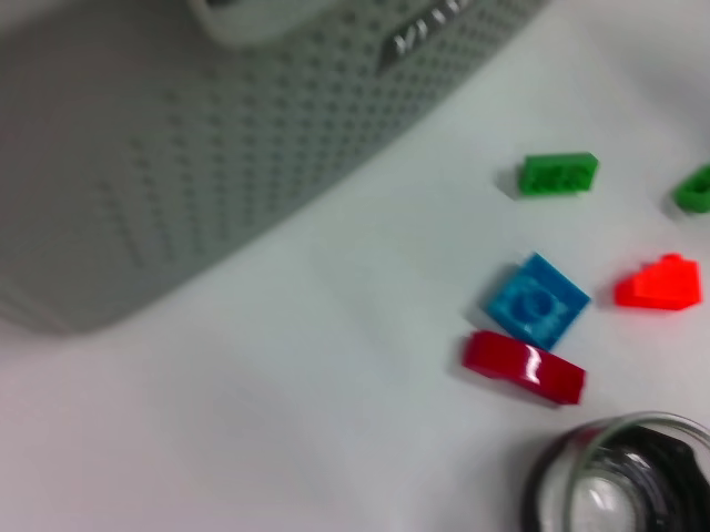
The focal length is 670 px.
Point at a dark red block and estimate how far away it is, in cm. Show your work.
Location: (494, 355)
Edges: (466, 344), (582, 388)
Apparent size = sqrt((582 - 466)^2 + (388 - 344)^2) = 124 px
Actual size: about 5.0 cm
Distance from the camera = focal length * actual size / apparent size = 670 * 5.0 / 124 = 27.0 cm
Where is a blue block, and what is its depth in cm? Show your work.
Location: (538, 304)
Edges: (512, 335), (563, 276)
Apparent size = sqrt((563 - 512)^2 + (335 - 276)^2) = 78 px
Actual size: about 3.4 cm
Distance from the camera = focal length * actual size / apparent size = 670 * 3.4 / 78 = 29.2 cm
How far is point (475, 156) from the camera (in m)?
0.316
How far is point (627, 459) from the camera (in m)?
0.270
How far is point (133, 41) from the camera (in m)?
0.118
